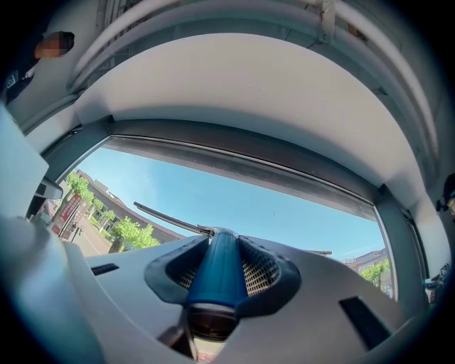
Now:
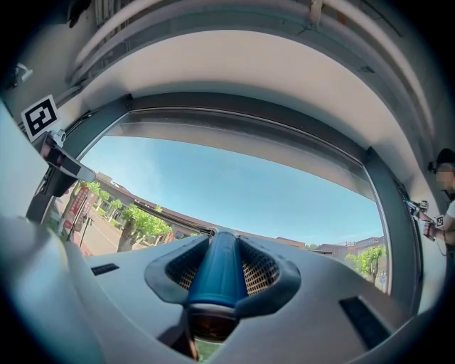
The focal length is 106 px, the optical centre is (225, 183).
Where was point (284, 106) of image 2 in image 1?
[288, 139]
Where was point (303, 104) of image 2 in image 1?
[315, 137]
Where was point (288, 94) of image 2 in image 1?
[295, 122]
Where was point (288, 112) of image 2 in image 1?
[294, 148]
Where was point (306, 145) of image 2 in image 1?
[313, 189]
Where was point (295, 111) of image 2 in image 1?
[303, 145]
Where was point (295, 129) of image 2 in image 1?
[302, 172]
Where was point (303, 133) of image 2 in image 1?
[311, 176]
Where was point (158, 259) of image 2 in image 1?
on the gripper
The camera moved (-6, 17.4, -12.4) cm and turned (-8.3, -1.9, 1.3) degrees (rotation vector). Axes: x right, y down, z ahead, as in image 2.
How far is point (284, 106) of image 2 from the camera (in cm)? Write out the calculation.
In image 1: (288, 139)
Lens distortion: too large to triangulate
Depth by eye ≈ 42.6 cm
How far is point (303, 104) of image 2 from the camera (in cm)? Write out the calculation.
In image 1: (315, 137)
Lens distortion: too large to triangulate
Depth by eye ≈ 37.5 cm
